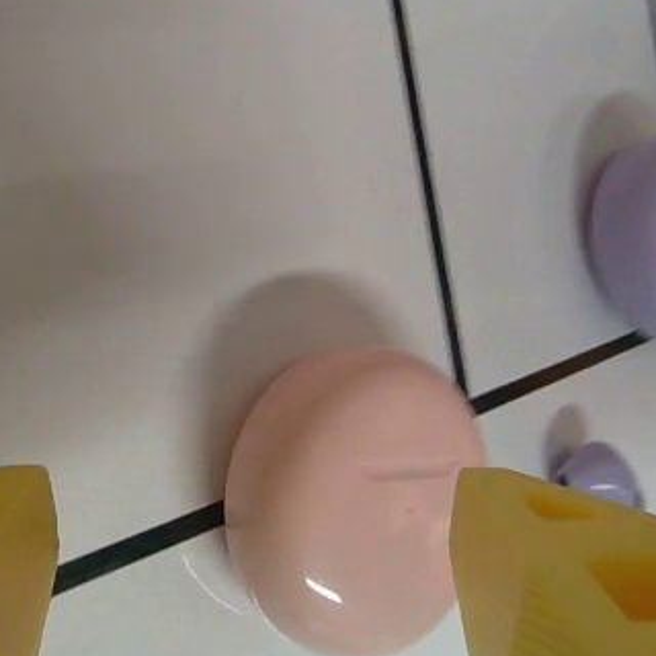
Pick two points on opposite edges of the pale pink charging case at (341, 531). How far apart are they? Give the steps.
True size ≈ 4.7 cm
Endpoints: (315, 649), (382, 349)
Size in the image = √((382 - 315)² + (649 - 349)²) = 307 px
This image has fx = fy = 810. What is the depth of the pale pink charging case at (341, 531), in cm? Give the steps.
Depth = focal length · true size / size in the image = 810 · 4.7 / 307 = 12.4 cm
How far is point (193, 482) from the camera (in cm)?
13.0
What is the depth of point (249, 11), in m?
0.144
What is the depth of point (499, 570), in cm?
7.7
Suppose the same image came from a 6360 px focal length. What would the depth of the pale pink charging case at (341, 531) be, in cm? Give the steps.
Depth = focal length · true size / size in the image = 6360 · 4.7 / 307 = 97.4 cm
